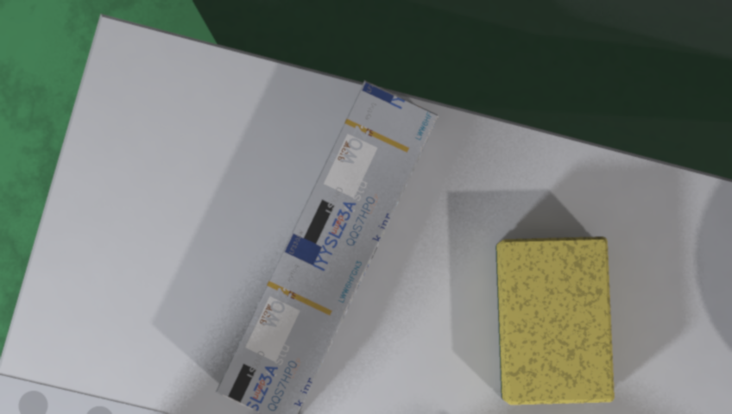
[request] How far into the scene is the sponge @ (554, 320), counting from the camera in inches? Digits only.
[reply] 26.7
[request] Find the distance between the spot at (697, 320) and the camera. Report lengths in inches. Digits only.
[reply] 28.0
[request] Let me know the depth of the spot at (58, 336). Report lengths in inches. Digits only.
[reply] 28.0
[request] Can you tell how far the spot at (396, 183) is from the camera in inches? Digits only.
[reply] 26.7
